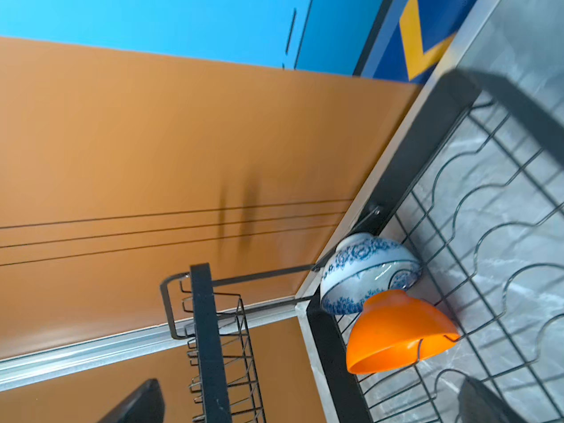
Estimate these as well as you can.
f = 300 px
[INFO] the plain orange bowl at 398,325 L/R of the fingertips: right
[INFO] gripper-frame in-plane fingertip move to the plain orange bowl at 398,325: right by 8.0 centimetres, down by 10.5 centimetres
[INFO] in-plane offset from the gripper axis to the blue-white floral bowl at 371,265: right by 6.1 centimetres, down by 7.3 centimetres
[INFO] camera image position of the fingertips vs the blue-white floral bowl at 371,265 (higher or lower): lower
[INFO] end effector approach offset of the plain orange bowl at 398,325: 13.5 centimetres
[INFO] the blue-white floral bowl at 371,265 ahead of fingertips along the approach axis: 17.4 centimetres
